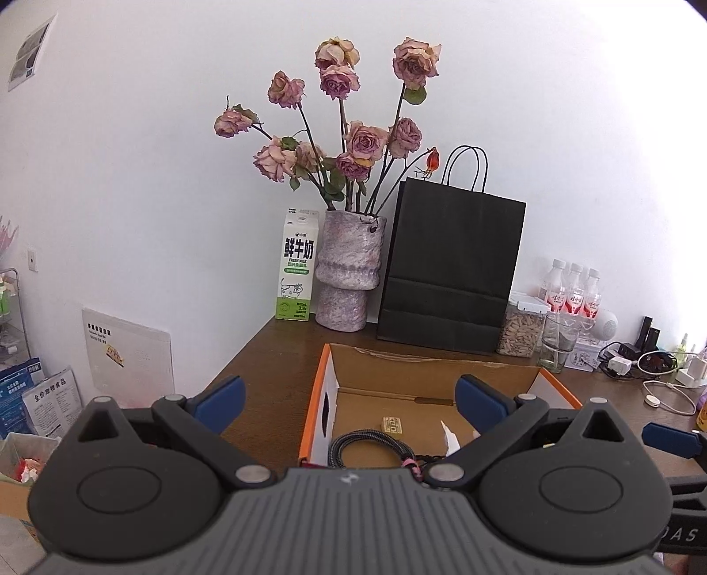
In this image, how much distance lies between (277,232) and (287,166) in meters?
0.259

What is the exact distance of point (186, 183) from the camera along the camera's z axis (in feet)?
2.451

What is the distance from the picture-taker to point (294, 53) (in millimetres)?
641

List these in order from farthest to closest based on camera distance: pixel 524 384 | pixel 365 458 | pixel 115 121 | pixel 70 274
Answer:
pixel 70 274, pixel 115 121, pixel 524 384, pixel 365 458

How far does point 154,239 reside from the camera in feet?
2.601

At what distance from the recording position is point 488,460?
0.064m

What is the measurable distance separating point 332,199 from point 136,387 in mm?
903

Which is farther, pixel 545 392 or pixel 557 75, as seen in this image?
pixel 557 75

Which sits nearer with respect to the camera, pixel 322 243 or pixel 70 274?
pixel 322 243

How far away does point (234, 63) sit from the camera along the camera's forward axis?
65.6cm

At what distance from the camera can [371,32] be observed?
2.004 ft

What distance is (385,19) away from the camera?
597mm

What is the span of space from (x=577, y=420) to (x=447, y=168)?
0.692 metres

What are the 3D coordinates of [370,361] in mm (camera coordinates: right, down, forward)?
(26, 88, 440)

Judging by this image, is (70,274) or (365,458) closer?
(365,458)

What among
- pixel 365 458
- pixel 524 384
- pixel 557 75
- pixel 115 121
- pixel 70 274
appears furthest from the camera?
pixel 70 274

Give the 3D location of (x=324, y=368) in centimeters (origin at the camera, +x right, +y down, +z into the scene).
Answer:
(-3.0, 8.2, 36.7)

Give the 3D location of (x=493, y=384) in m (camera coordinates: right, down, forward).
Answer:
(0.210, 0.130, 0.445)

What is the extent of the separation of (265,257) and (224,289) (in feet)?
0.478

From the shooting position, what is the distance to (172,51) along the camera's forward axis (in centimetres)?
65.0

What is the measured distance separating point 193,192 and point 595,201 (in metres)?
1.034

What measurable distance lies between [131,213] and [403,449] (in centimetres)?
92.3

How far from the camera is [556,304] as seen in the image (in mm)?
668
